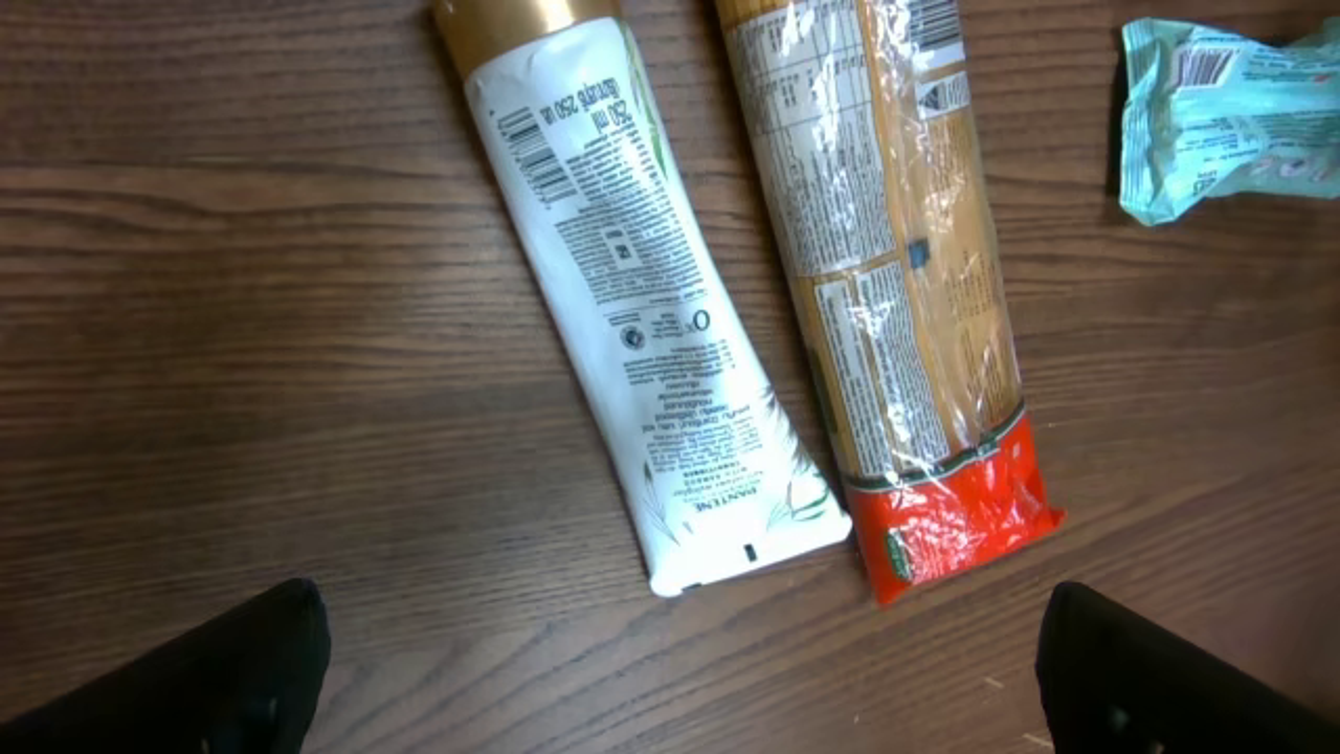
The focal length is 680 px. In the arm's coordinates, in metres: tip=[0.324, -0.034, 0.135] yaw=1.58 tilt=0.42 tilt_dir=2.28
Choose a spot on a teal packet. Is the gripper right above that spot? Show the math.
Teal packet: pixel (1230, 118)
Spot straight below the gripper: (530, 399)
Gap right in the picture: about 0.285 m
Gap up in the picture: about 0.108 m
Picture right, in the arm's axes = (cos(yaw), sin(yaw)) = (cos(1.58), sin(1.58)) = (-0.009, 1.000)
Picture up, in the arm's axes = (-sin(yaw), cos(yaw)) = (-1.000, -0.009)
Move = gap right * picture right + gap up * picture up = 0.285 * (-0.009, 1.000) + 0.108 * (-1.000, -0.009) = (-0.111, 0.284) m
Target = tip + move = (0.324, -0.034) + (-0.111, 0.284) = (0.213, 0.250) m
Distance to move = sqrt((-0.111)^2 + 0.284^2) = 0.305 m
Lined up (within 0.02 m)? 0.305 >= 0.02, so no
